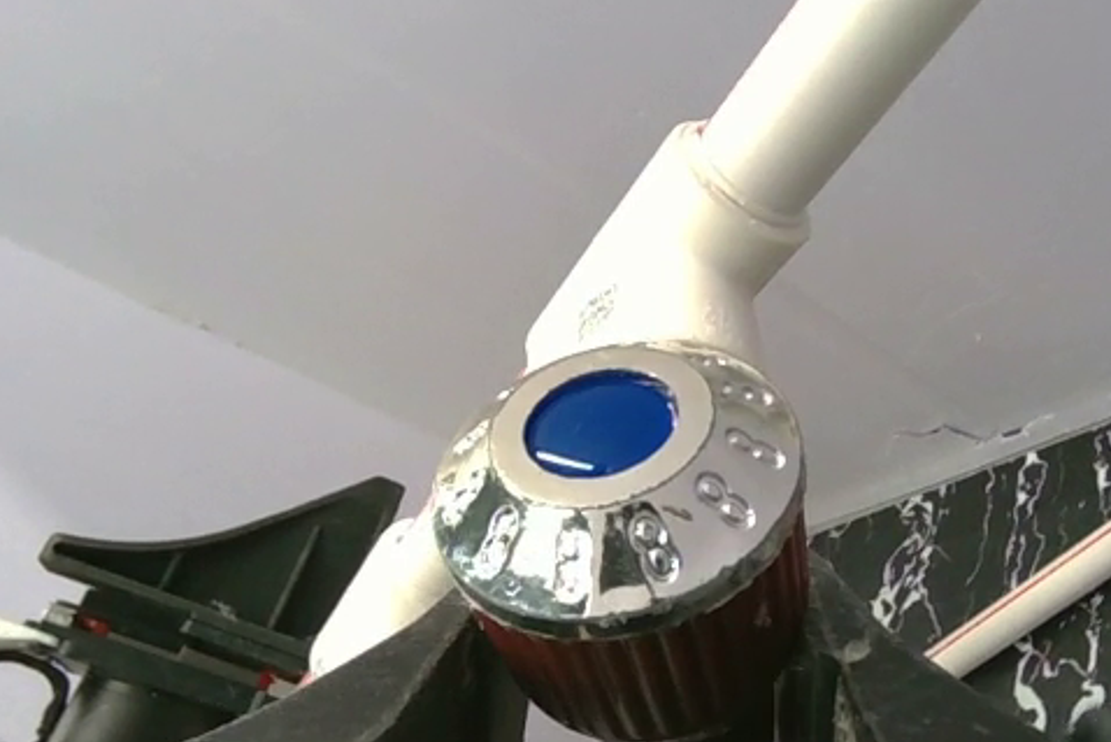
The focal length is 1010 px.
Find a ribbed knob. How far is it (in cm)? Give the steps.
Location: (621, 477)
Edge pixels: (443, 553), (803, 539)
Apparent span = √((803 - 443)² + (553 - 539)²) = 360 px
Real span ≈ 4.0 cm
Depth = focal length · real span / apparent span = 1010 · 4.0 / 360 = 11.2 cm
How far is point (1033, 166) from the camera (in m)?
0.499
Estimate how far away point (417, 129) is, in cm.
58.5
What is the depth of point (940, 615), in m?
0.678
